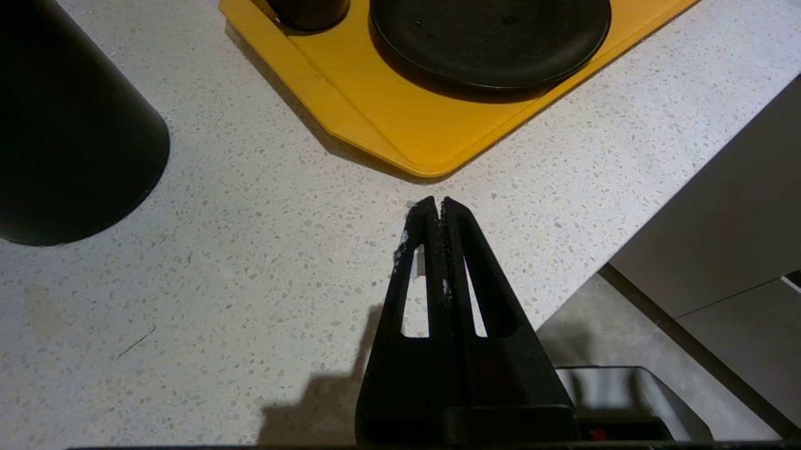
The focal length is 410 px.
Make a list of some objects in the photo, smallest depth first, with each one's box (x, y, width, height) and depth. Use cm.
1. black cylindrical container: [0, 0, 170, 245], 24.2 cm
2. yellow tray: [219, 0, 477, 177], 33.2 cm
3. black plate: [370, 0, 241, 90], 33.7 cm

